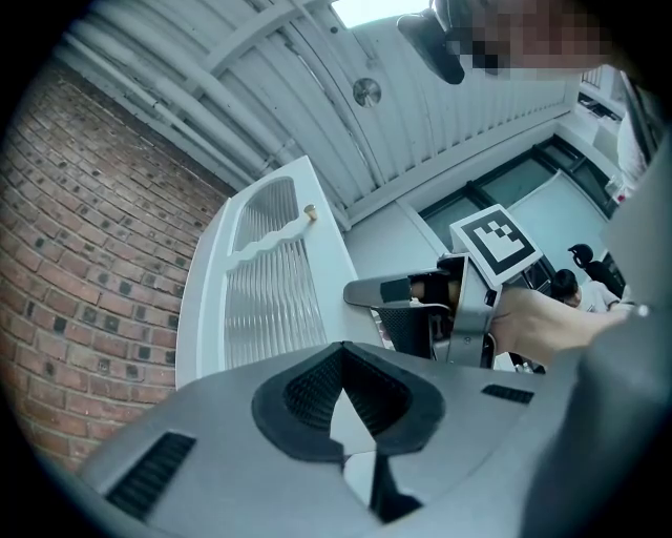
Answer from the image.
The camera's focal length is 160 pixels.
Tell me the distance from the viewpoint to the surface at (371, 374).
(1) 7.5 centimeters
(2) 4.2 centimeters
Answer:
1
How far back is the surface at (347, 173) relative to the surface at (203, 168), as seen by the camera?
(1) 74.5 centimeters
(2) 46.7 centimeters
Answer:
1
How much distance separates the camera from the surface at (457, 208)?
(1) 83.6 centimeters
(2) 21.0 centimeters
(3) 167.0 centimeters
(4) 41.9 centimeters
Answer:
3
